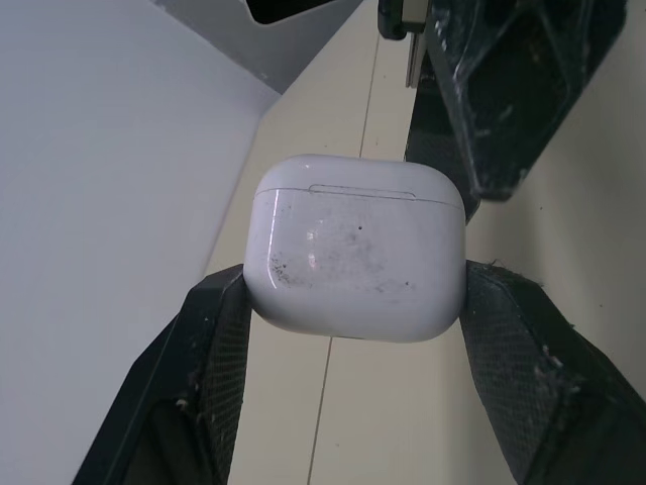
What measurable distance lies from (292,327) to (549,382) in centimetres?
5.3

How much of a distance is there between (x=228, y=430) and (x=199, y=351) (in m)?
0.018

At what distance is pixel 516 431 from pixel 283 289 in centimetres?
5.1

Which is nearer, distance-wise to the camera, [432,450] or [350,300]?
[350,300]

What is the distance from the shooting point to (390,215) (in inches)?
3.47

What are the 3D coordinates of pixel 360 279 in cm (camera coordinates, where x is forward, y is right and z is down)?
(8.5, 0.8, 0.8)

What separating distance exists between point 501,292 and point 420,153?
5.9 centimetres

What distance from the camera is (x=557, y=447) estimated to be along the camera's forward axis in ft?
0.202

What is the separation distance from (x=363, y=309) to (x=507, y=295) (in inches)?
1.12

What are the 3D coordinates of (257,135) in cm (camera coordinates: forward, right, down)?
(82.0, -13.6, -22.1)

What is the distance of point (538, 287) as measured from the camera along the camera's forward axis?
7.4cm

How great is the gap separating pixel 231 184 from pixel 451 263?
2.473ft

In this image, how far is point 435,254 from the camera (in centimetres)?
8.7

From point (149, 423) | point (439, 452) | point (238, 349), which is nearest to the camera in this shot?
point (149, 423)

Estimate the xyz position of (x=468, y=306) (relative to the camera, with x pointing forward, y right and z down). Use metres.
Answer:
(0.090, 0.033, 0.014)

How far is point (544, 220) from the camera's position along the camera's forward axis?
18.8cm

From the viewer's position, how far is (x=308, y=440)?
27.4 centimetres

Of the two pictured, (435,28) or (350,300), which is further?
(350,300)

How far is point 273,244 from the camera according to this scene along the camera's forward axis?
89 millimetres

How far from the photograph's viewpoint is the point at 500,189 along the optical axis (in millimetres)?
62

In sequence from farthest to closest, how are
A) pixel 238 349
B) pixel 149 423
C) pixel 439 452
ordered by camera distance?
pixel 439 452
pixel 238 349
pixel 149 423

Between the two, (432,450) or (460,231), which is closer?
(460,231)

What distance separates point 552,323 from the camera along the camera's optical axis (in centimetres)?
6.5
